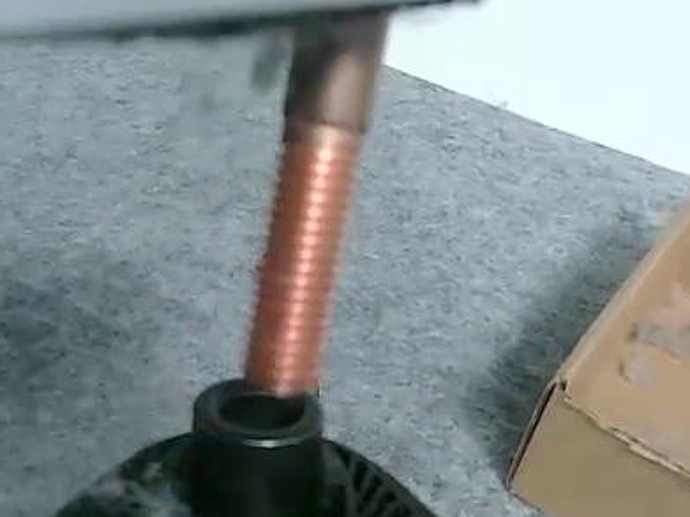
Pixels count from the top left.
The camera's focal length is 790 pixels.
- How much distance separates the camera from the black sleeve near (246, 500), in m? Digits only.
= 0.105
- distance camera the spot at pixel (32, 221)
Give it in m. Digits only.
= 0.336
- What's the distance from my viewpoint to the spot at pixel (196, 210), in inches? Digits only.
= 14.2
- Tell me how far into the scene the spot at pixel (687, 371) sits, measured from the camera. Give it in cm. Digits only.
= 31.6
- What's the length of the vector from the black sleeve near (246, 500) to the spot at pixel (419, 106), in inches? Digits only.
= 15.7
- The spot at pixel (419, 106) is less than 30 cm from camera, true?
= nope
